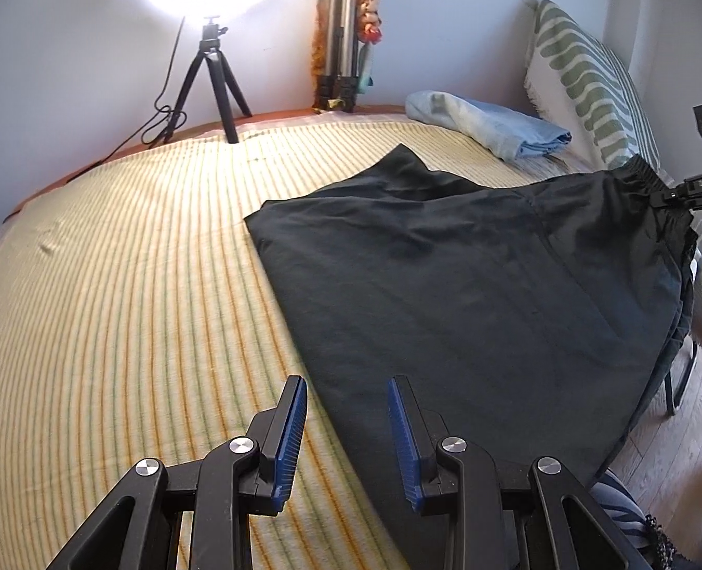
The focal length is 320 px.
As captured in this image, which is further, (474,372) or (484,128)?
(484,128)

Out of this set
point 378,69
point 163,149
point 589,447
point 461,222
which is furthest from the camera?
point 378,69

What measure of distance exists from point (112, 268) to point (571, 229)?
0.408 m

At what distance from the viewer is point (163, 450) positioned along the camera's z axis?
12.6 cm

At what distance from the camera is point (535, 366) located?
16.3cm

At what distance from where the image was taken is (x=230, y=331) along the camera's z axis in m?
0.182

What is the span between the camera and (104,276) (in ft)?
0.686

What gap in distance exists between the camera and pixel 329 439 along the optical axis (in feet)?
0.464

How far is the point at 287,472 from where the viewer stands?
7.3cm

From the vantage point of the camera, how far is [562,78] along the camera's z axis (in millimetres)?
538

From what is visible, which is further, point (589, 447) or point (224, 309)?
point (224, 309)

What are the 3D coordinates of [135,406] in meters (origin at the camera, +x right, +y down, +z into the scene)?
(-0.121, 0.066, 0.140)

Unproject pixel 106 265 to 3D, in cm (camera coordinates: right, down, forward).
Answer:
(-21.3, -2.0, 21.9)

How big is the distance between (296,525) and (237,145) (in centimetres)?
42.6

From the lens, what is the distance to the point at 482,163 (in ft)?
1.286

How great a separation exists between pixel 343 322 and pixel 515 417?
109 mm

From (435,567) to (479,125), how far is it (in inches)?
18.99

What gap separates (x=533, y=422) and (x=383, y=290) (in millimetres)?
118

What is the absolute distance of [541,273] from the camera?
21.6 centimetres

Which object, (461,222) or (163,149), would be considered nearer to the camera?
(461,222)

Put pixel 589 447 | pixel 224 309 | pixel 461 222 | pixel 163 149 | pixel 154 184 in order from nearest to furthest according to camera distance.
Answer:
1. pixel 589 447
2. pixel 224 309
3. pixel 461 222
4. pixel 154 184
5. pixel 163 149

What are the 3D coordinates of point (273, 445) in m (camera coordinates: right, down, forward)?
(-0.021, 0.042, 0.075)

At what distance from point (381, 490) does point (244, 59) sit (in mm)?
609
